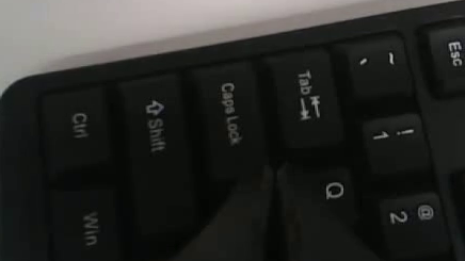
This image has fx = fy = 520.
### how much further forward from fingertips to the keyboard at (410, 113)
1.7 cm.

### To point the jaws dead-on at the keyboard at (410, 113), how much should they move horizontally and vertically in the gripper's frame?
Right 3.3 cm, up 2.2 cm.

